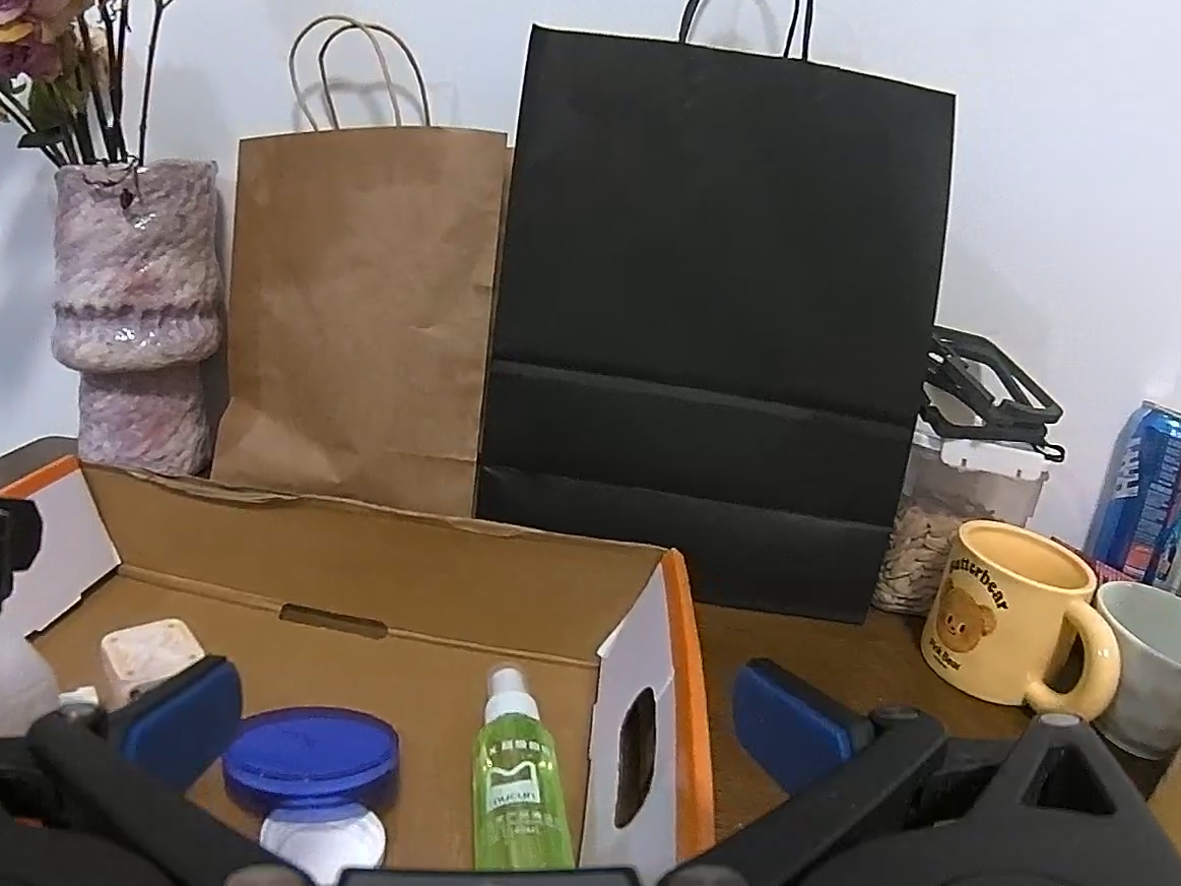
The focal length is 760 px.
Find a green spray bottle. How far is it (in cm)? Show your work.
Pixel: (521, 779)
Edges: (472, 769), (559, 769)
Size in the image = 559 − 472 = 87 px
True size ≈ 3.1 cm
Distance from the camera = focal length × true size ÷ size in the image = 760 × 3.1 ÷ 87 = 27.1 cm
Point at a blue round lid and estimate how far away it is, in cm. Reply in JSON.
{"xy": [313, 754], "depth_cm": 25.7}
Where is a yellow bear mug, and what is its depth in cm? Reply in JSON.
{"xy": [1011, 622], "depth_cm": 33.6}
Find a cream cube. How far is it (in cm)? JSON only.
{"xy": [153, 657], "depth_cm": 28.6}
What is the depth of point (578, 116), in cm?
38.9
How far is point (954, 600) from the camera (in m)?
0.372
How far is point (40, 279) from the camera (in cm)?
61.5
